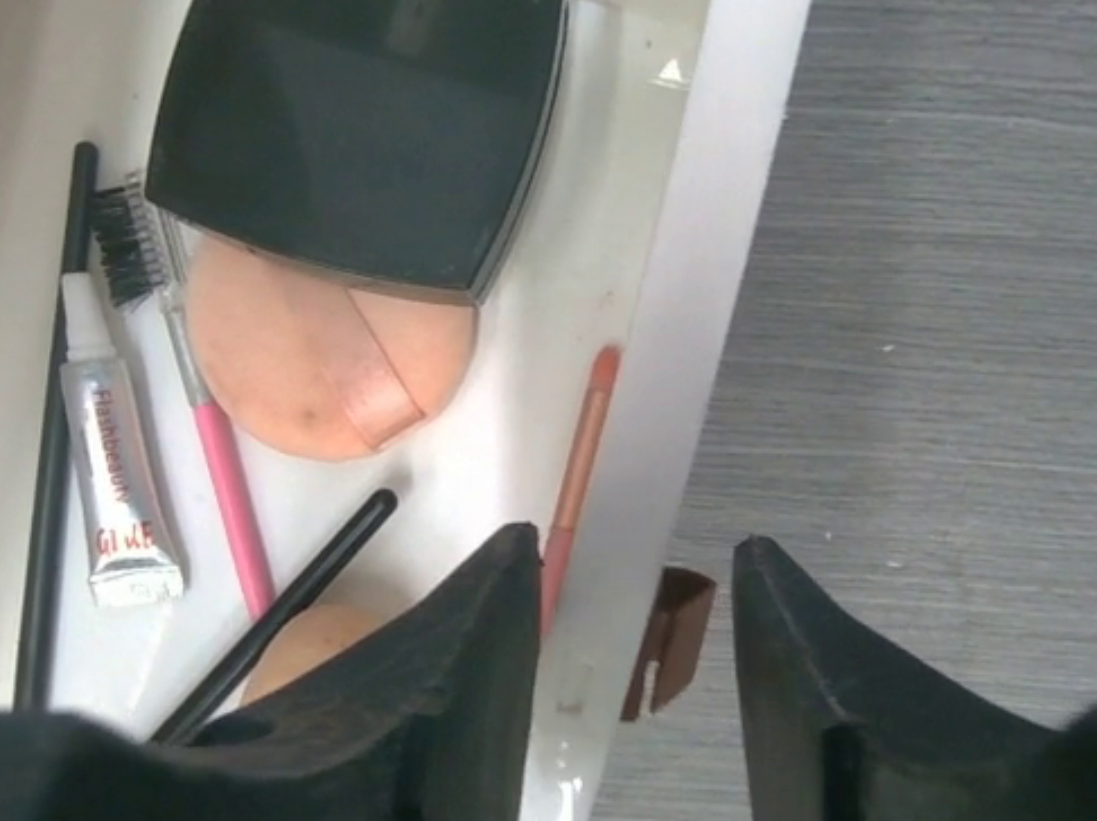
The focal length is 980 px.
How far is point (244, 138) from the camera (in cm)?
17.8
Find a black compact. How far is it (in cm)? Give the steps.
Position in the image: (362, 84)
Opposite edges: (179, 41), (541, 147)
Span in the image = sqrt((541 - 179)^2 + (147 - 41)^2) = 377 px
True span ≈ 6.9 cm
Depth = focal length * true span / span in the image = 980 * 6.9 / 377 = 17.9 cm
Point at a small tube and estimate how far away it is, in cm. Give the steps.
Position in the image: (127, 535)
Opposite edges: (94, 284), (139, 604)
Span in the image = sqrt((139 - 94)^2 + (604 - 284)^2) = 323 px
True span ≈ 6.9 cm
Depth = focal length * true span / span in the image = 980 * 6.9 / 323 = 20.9 cm
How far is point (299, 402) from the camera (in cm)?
19.7
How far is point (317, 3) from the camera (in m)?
0.177
